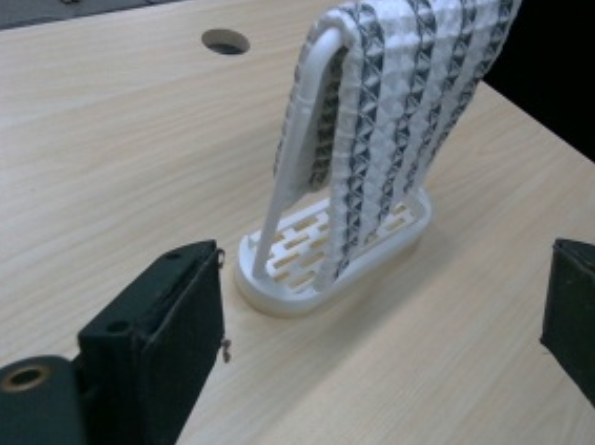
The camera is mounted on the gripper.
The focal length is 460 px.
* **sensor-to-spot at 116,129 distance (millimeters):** 381
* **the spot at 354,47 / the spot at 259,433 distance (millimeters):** 206
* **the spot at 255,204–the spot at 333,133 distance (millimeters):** 151
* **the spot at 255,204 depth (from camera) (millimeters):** 359
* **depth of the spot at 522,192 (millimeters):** 431
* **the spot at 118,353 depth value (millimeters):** 64
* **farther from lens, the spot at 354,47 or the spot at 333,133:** spot at 333,133
